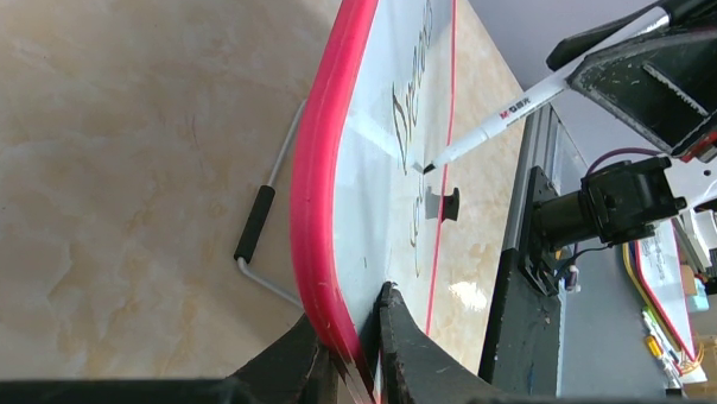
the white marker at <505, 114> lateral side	right
